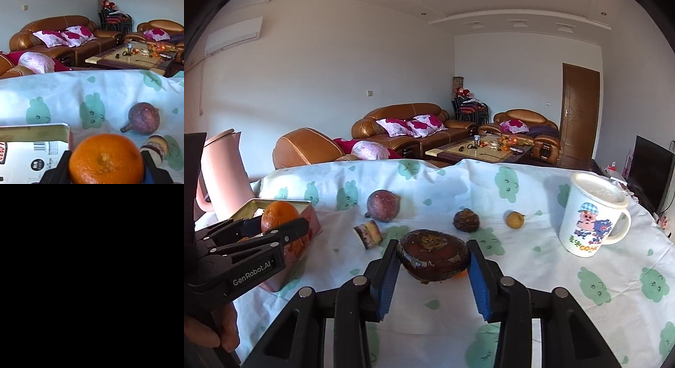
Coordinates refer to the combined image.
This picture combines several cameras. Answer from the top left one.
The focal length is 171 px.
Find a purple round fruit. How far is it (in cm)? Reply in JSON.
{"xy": [143, 118], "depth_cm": 23.5}
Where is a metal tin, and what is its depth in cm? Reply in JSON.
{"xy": [6, 129], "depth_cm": 19.8}
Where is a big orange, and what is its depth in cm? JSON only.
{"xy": [106, 168], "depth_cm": 8.8}
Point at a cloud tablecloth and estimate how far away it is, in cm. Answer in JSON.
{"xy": [61, 100], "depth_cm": 26.6}
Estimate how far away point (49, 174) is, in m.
0.085
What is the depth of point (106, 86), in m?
0.284
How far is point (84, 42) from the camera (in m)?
2.573
